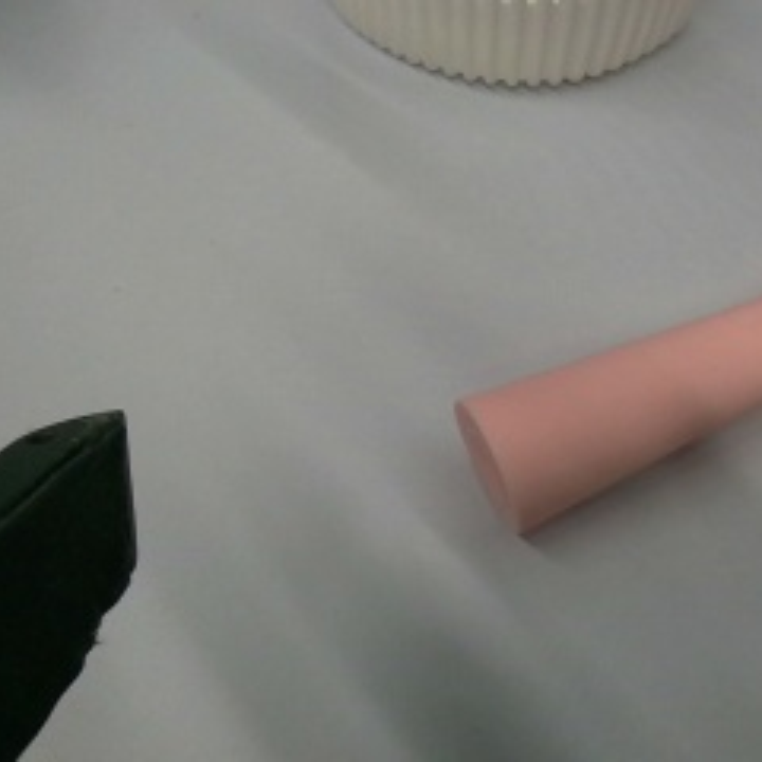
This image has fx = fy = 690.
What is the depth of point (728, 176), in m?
0.21
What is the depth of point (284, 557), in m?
0.15
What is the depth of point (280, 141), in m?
0.23
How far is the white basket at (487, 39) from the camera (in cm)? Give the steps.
True size ≈ 9.6 cm
Edges: (376, 42), (661, 42)
Size in the image = 661 − 376 = 285 px
Distance = focal length × true size / size in the image = 690 × 9.6 / 285 = 23.2 cm
